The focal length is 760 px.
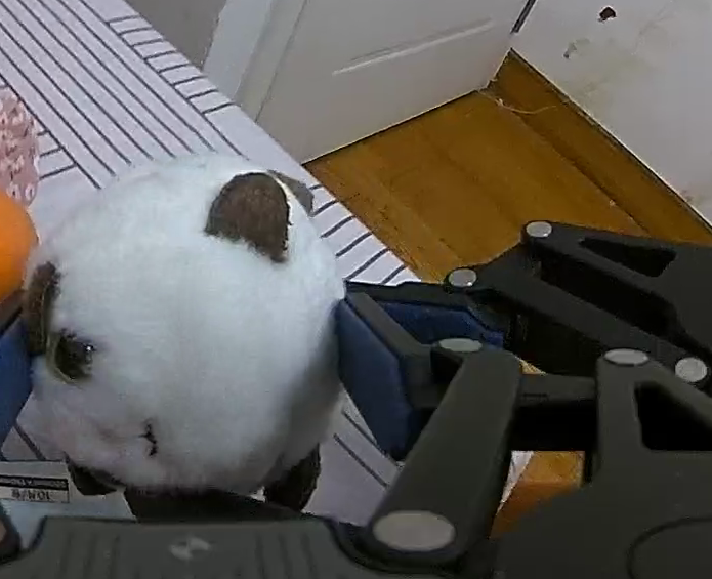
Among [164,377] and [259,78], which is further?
[259,78]

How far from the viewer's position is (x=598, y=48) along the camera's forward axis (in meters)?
1.596

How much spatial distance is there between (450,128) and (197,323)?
5.153 ft

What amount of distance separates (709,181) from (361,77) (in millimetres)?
859

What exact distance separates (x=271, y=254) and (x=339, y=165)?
4.240ft

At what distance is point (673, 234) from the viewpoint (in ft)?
5.479

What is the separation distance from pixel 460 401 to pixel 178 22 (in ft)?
2.961

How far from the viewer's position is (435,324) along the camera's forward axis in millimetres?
181

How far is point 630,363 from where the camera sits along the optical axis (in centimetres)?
10.3

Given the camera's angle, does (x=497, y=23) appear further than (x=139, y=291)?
Yes

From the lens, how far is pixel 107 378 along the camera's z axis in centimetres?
12.8

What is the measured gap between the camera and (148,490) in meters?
0.140

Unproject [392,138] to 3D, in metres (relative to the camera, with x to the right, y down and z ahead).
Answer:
(0.078, -0.301, 1.535)

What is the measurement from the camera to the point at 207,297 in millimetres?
131

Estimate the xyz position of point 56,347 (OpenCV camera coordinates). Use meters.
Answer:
(-0.052, 0.012, 0.128)

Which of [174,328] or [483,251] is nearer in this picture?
[174,328]

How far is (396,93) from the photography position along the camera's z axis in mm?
1426
